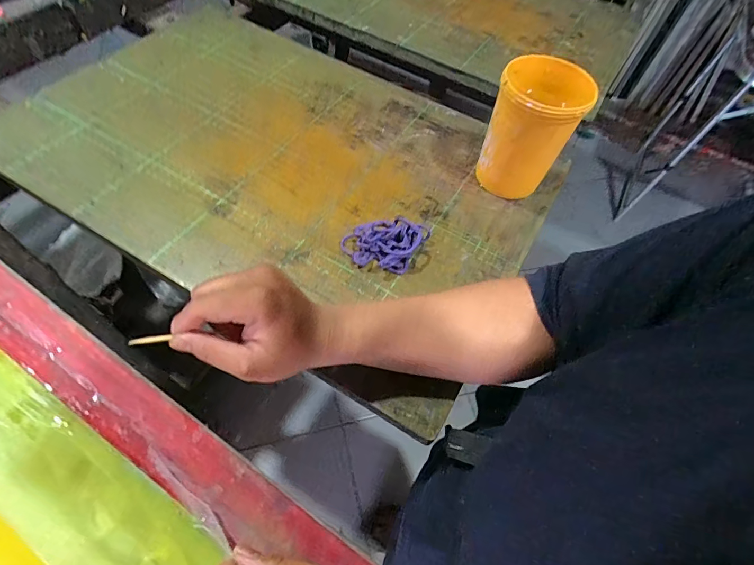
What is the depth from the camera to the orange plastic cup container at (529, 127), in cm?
43.6
